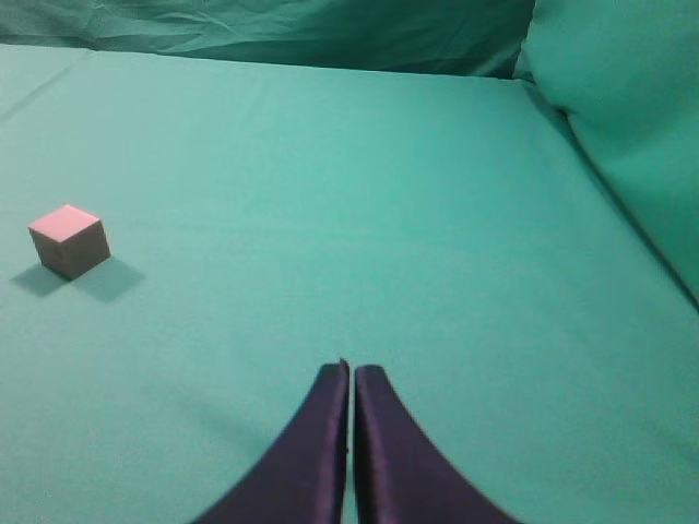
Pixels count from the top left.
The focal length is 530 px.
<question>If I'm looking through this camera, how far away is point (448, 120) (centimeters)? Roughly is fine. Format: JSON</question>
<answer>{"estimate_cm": 53}</answer>
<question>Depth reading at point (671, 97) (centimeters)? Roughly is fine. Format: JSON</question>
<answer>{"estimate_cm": 35}</answer>
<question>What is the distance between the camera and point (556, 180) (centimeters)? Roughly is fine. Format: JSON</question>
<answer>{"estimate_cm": 44}</answer>
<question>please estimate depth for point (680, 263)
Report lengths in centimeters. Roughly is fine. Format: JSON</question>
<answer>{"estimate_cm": 34}</answer>
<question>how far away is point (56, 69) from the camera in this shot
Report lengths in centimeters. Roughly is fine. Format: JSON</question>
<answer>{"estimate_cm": 59}</answer>
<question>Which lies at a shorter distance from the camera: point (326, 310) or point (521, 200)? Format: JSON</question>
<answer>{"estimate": "point (326, 310)"}</answer>
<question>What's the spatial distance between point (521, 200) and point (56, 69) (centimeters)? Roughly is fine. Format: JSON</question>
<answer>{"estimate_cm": 51}</answer>
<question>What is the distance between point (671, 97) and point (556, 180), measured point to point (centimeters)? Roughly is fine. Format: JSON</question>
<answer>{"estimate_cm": 11}</answer>
